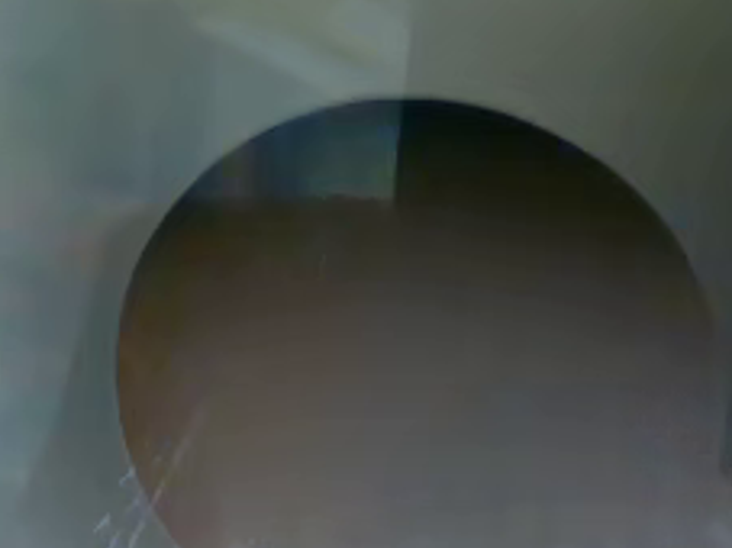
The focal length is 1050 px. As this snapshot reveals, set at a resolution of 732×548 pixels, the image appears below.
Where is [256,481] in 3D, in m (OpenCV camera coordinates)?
(-0.009, 0.017, 0.083)

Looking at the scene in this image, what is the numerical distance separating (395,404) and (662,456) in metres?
0.02

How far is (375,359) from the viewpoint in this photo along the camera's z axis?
0.08 metres

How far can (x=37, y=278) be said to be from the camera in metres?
0.08

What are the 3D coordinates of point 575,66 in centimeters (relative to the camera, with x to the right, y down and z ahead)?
(1.5, -1.4, 7.3)

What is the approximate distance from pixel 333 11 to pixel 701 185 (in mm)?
28

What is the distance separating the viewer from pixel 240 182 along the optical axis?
7.7 cm

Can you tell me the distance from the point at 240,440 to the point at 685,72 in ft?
0.14

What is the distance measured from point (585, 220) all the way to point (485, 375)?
1.4 cm

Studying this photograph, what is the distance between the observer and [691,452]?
0.08 meters

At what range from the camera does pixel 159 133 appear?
77mm

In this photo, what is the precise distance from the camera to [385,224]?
0.08m

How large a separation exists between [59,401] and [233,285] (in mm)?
17

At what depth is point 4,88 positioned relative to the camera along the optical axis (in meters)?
0.08

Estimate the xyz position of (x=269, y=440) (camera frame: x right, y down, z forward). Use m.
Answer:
(-0.007, 0.013, 0.082)

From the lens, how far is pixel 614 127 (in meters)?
0.07

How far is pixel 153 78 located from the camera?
0.08 m
